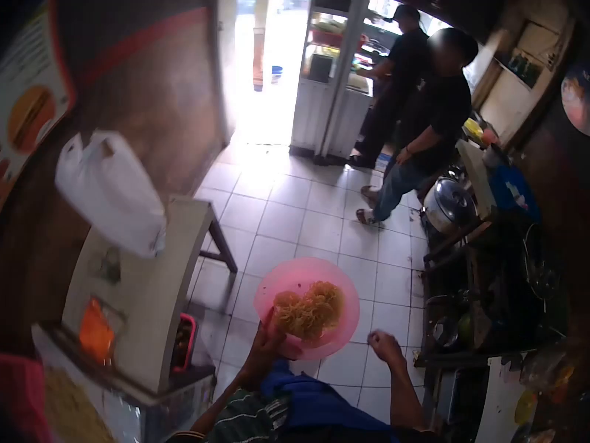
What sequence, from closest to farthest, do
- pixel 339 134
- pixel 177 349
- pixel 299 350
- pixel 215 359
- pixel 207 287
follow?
pixel 299 350 → pixel 177 349 → pixel 215 359 → pixel 207 287 → pixel 339 134

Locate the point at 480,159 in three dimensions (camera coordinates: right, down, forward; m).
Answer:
(1.395, -0.493, 1.241)

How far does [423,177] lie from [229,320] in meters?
1.637

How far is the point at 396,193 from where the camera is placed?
51.90 inches

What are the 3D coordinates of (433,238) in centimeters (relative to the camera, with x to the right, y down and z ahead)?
(109.9, 12.5, 156.3)

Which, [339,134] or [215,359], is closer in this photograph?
[215,359]

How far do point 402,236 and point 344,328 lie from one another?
1421 mm

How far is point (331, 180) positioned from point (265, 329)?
1589 millimetres

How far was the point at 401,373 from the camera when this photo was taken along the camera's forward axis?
15.82 inches

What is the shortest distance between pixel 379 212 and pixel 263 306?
133.5 centimetres

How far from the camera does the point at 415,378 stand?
109.1 cm

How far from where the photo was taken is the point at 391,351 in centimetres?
46.4

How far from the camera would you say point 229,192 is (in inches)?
68.41

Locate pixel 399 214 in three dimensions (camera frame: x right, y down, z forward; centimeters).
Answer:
(85.0, -6.6, 171.7)

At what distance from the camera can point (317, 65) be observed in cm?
127.6

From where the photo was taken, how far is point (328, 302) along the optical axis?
17.81 inches

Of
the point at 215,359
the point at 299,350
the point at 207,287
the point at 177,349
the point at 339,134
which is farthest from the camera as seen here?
the point at 339,134

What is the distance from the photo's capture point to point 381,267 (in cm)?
150.0

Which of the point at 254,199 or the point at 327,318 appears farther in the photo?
the point at 254,199

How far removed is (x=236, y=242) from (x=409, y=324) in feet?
4.319

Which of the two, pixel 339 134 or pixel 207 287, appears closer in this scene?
pixel 207 287

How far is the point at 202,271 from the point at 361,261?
1.084 meters

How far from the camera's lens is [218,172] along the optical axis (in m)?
1.852
